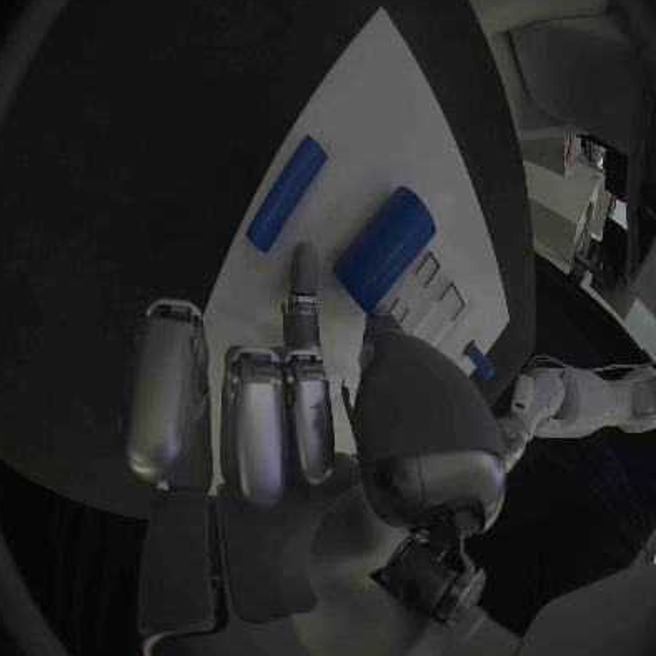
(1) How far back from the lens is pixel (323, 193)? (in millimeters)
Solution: 119 mm
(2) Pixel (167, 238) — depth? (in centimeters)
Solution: 10.1 cm
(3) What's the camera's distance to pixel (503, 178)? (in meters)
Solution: 0.165 m
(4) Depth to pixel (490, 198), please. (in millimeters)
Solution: 170 mm
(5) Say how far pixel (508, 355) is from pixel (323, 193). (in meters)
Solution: 0.505 m
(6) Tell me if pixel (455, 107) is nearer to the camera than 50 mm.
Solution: no
